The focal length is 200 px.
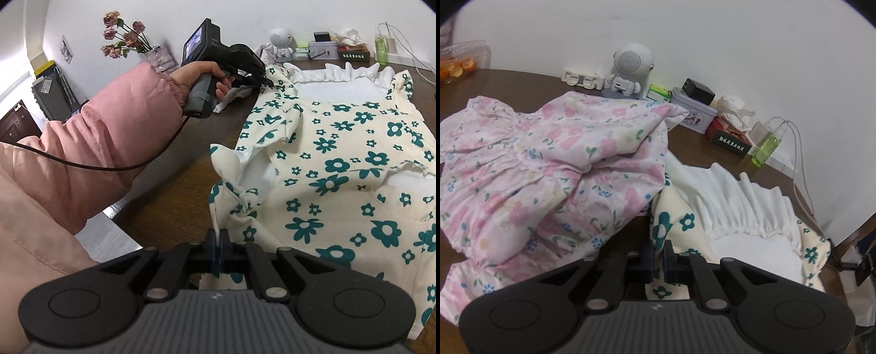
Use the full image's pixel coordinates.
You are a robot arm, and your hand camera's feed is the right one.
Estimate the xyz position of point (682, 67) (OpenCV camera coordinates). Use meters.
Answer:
(0.054, -0.292, 0.400)

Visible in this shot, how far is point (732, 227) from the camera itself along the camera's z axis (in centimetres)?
24.8

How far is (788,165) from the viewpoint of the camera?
0.519 m

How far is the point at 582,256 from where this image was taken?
0.428 feet

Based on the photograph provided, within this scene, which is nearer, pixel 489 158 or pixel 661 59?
pixel 489 158

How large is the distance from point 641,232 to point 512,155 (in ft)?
0.469

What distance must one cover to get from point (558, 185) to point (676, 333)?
0.417 feet

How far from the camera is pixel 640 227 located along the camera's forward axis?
204 millimetres

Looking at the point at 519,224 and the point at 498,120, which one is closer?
the point at 519,224

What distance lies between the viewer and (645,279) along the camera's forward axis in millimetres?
96

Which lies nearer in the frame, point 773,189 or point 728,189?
point 728,189

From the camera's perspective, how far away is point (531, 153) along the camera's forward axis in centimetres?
14.0

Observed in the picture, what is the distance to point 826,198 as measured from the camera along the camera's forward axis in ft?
2.234

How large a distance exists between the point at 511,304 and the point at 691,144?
14.81 inches

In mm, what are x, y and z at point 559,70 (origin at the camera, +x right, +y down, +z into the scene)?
(-242, -302, 383)

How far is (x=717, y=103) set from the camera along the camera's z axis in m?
0.424

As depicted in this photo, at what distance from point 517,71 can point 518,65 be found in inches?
0.64
